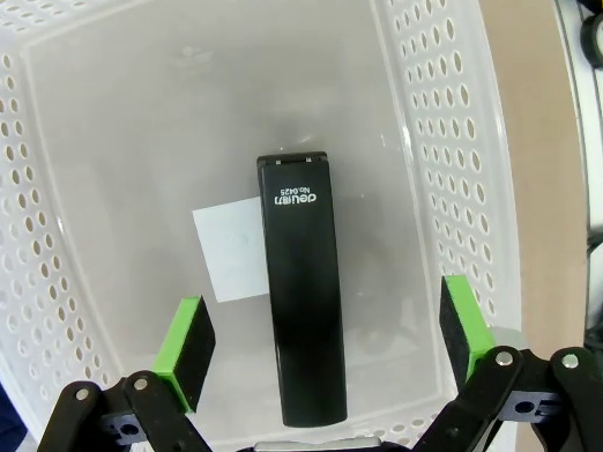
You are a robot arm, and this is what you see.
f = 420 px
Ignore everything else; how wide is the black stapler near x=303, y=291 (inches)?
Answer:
1.1 in
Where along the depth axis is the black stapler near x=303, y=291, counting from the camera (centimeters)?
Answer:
16.1 cm
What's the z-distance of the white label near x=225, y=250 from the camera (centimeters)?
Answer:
20.5 cm
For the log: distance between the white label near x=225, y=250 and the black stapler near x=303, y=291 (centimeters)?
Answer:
5.8 cm
